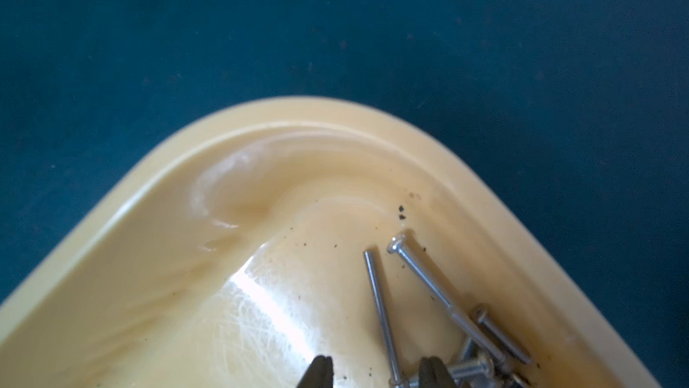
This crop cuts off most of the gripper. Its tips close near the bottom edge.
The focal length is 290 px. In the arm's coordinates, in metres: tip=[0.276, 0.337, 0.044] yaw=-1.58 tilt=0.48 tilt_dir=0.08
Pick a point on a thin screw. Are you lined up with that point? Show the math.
Thin screw: at (479, 315)
Spot straight below the gripper: (371, 337)
Gap right in the image ≈ 0.044 m
Gap up in the image ≈ 0.011 m
Image right, in the arm's axes = (cos(yaw), sin(yaw)) = (cos(-1.58), sin(-1.58)) = (-0.009, -1.000)
Image up, in the arm's axes = (-sin(yaw), cos(yaw)) = (1.000, -0.009)
Move = gap right · image right + gap up · image up = 0.044 · (-0.009, -1.000) + 0.011 · (1.000, -0.009) = (0.011, -0.044) m
Target = tip + move = (0.276, 0.337) + (0.011, -0.044) = (0.287, 0.293) m
Distance to move = √(0.011² + (-0.044)²) = 0.045 m
Lined up (within 0.02 m)? 0.045 ≥ 0.02, so no
